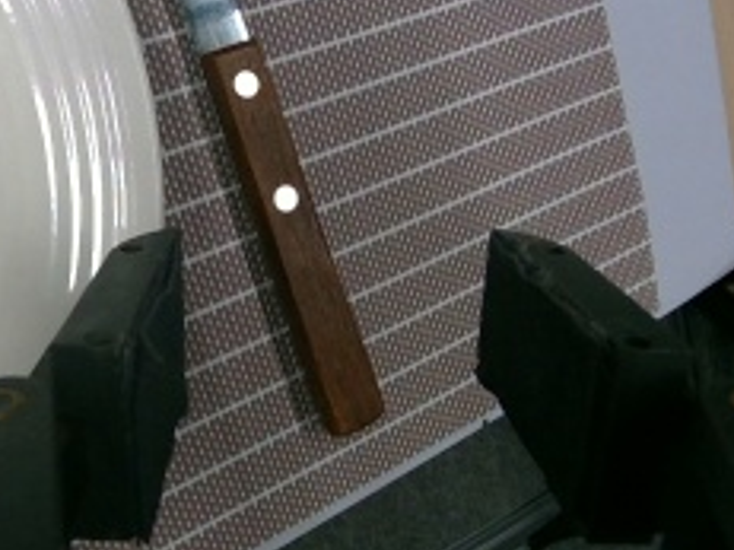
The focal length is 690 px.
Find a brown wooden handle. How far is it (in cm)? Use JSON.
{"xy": [325, 329], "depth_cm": 16.8}
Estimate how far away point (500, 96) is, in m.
0.195
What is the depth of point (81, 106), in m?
0.122
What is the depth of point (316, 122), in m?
0.174
